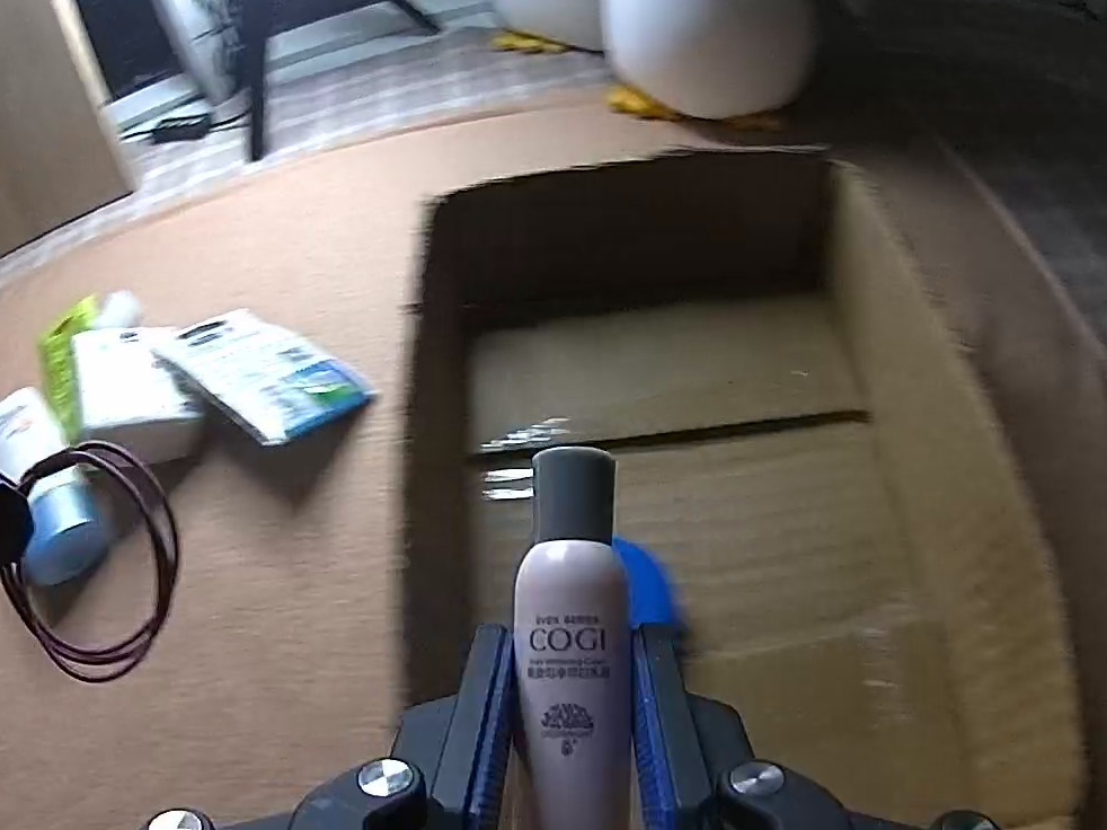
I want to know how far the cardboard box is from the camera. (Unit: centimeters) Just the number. 27.8
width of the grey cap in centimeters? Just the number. 1.4
